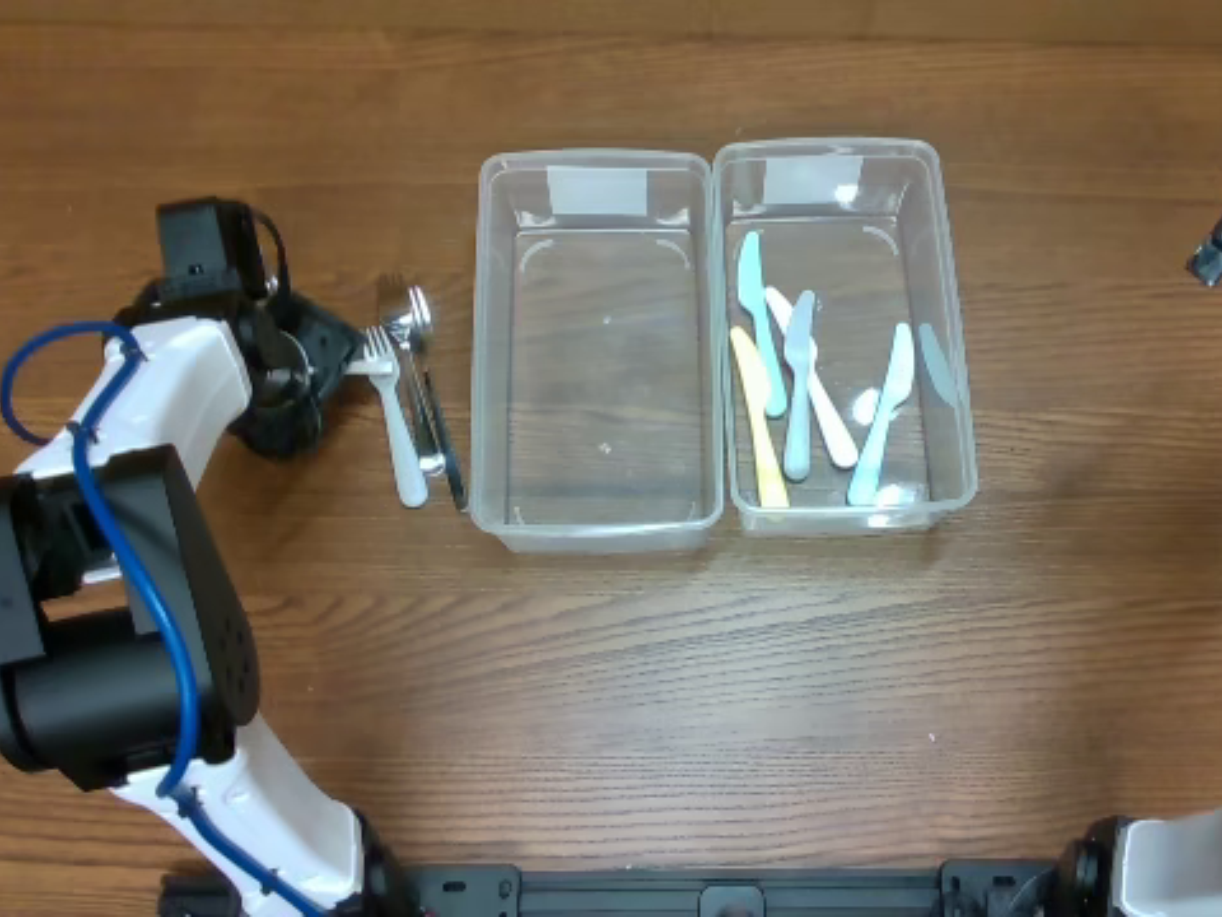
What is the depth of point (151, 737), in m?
0.48
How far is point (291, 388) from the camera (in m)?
0.80
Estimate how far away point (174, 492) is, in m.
0.47
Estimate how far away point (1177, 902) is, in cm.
62.0
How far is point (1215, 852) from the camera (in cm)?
58.4
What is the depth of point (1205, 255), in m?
0.68
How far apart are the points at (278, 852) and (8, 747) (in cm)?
16.5
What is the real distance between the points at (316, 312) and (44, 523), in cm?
39.5
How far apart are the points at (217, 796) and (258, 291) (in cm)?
34.9
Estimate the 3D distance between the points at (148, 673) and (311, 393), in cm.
39.5
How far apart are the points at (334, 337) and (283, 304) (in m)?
0.04
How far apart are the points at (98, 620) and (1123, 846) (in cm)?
56.2
